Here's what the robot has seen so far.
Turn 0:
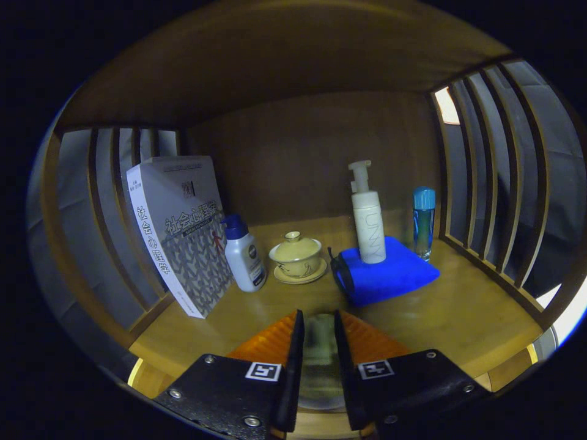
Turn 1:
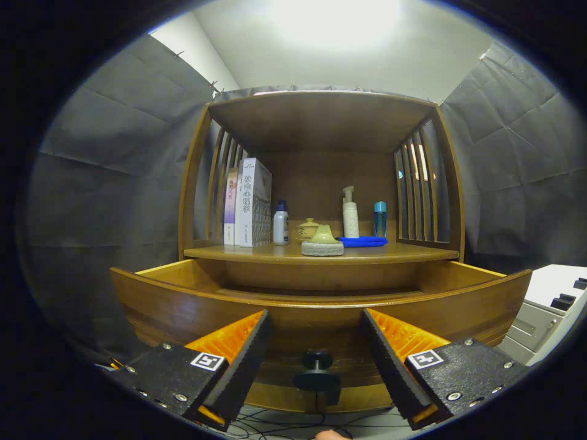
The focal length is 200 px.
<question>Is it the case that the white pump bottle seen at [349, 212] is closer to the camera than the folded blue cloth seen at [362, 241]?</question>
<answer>no</answer>
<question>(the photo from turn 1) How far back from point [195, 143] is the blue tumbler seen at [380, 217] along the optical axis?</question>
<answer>about 16.7 centimetres</answer>
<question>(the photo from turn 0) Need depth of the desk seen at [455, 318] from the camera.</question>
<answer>about 13.3 centimetres</answer>
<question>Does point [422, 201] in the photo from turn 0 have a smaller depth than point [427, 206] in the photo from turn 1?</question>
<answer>yes</answer>
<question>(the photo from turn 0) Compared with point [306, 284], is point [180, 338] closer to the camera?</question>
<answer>yes</answer>
